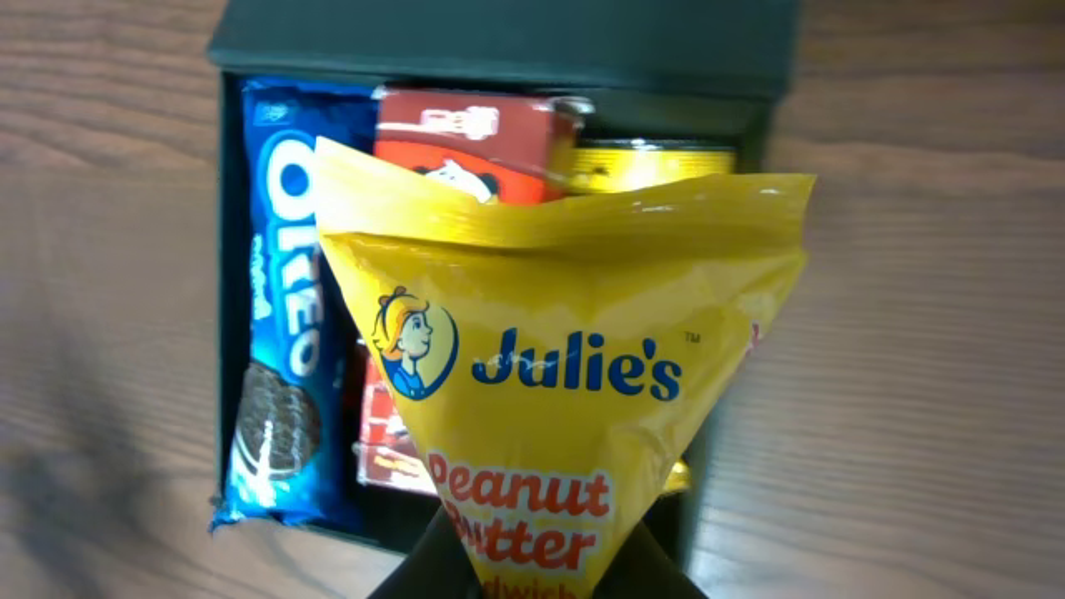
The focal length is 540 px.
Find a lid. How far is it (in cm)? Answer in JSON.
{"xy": [678, 47], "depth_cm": 16.1}
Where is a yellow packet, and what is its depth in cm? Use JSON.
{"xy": [563, 316], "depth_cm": 7.7}
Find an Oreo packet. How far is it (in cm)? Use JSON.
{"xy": [290, 448], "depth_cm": 20.5}
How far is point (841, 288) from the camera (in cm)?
23.2
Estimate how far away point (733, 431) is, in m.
0.251
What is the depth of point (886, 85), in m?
0.216
